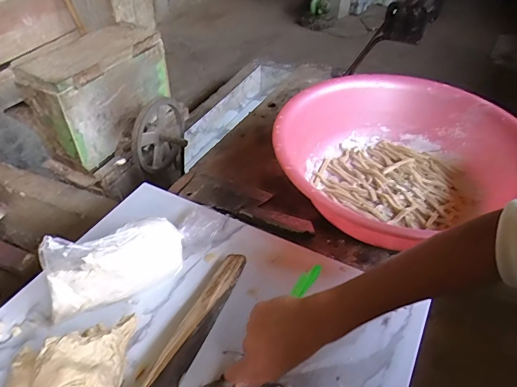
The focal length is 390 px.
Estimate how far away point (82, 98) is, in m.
0.933
